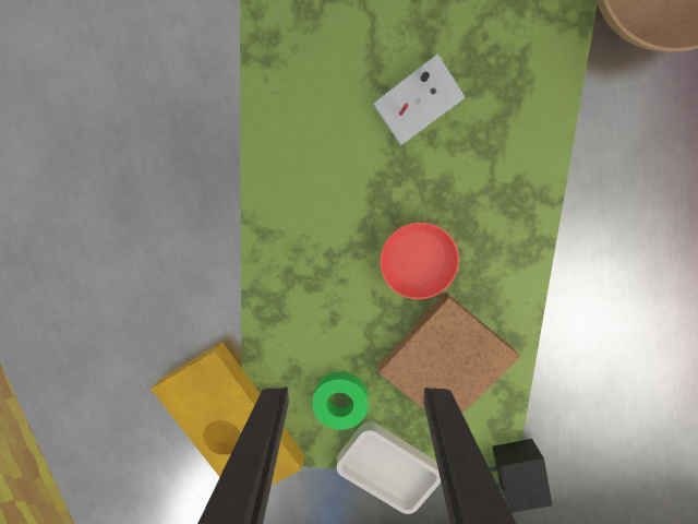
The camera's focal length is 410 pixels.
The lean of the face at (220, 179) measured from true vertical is 90°.
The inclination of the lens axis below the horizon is 77°.
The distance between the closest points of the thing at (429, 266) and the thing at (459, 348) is 1.0 cm.
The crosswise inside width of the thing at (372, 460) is 6.3 cm.
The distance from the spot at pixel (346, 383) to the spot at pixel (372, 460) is 11.7 cm.
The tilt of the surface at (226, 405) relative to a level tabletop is 0°.
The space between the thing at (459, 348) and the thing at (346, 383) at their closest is 2.8 cm.
